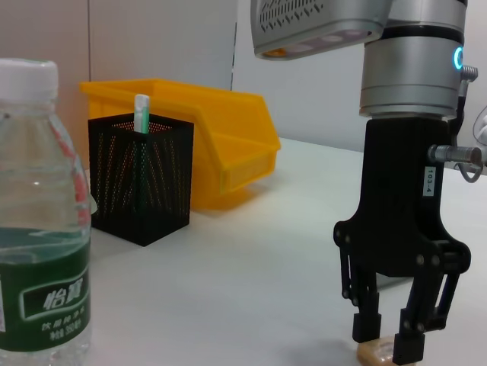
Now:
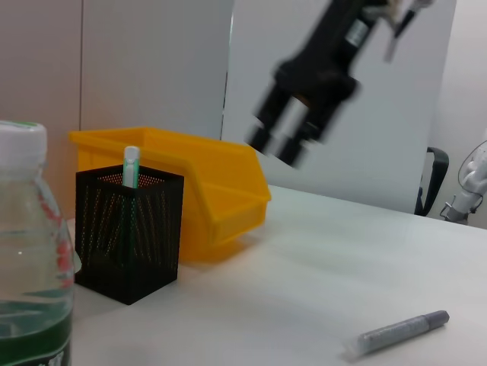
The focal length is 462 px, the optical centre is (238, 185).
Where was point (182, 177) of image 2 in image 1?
[192, 124]
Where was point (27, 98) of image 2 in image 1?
[36, 48]
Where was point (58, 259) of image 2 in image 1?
[75, 193]
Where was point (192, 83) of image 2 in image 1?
[201, 33]
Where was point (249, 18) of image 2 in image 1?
out of view
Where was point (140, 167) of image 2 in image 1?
[150, 115]
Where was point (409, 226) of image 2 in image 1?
hidden
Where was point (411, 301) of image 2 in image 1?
hidden
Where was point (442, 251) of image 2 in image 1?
[451, 198]
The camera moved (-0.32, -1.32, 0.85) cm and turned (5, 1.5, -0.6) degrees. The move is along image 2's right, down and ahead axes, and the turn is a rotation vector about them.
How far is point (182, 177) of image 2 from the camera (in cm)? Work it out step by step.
Match in image 1: (192, 124)
Lens distortion: small
Corrected for the turn = (192, 124) rotated by (-5, -1.5, 0.6) degrees = (181, 164)
Disparity in y = 164 − 177 = -13 px
Pixels from centre = 164 − 185 = -21 px
Depth = (focal length × move down − pixels from centre × move ahead) ÷ disparity = (462 × (-1.32) − (-21) × 0.85) ÷ (-13) = (-609.84 − (-17.85)) ÷ (-13) = -591.99 ÷ (-13) = 45.5 cm
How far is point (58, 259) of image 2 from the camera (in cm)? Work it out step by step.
Match in image 1: (75, 193)
Lens distortion: small
Corrected for the turn = (75, 193) rotated by (-5, -1.5, 0.6) degrees = (60, 232)
Disparity in y = 232 − 259 = -27 px
Pixels from centre = 232 − 185 = 47 px
Depth = (focal length × move down − pixels from centre × move ahead) ÷ disparity = (462 × (-1.32) − 47 × 0.85) ÷ (-27) = (-609.84 − 39.95) ÷ (-27) = -649.79 ÷ (-27) = 24.1 cm
